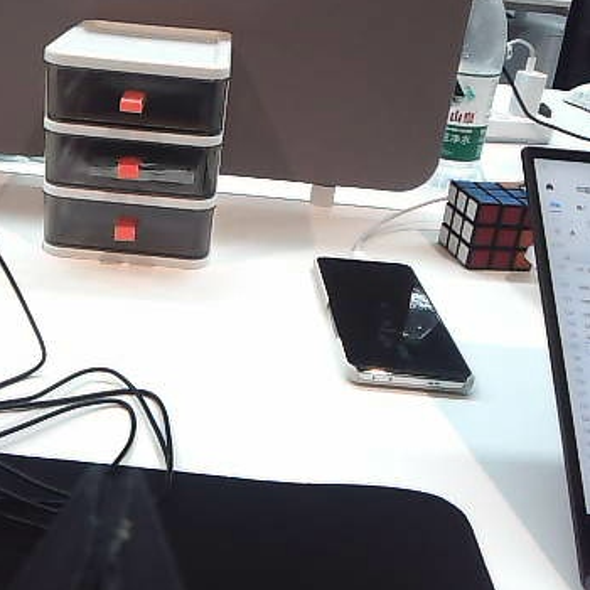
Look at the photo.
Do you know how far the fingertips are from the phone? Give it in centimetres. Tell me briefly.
My estimate: 44.1 cm.

